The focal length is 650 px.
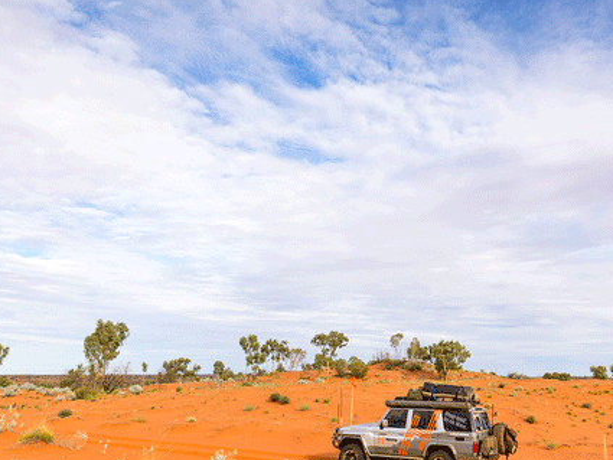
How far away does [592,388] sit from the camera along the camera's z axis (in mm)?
43631

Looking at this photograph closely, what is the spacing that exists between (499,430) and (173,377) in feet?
210

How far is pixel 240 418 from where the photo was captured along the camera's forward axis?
3335 cm

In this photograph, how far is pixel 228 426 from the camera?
31.6 m

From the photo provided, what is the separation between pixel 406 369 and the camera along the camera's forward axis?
58.6 m

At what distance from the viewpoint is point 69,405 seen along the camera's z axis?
42.0 meters

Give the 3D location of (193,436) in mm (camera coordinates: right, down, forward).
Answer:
(-4920, 9327, 29171)

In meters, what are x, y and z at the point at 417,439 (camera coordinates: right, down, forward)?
(3.23, 6.06, 18.31)

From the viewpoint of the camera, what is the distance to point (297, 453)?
79.0 feet

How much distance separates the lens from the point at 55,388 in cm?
5679

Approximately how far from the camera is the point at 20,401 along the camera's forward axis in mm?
45331

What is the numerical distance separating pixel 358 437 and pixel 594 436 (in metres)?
16.2

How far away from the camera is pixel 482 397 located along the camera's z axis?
3879 cm

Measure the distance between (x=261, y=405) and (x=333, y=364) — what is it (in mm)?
30314

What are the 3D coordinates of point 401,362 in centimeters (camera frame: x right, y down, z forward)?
(914, 1275, 6049)

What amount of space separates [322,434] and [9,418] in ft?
40.9
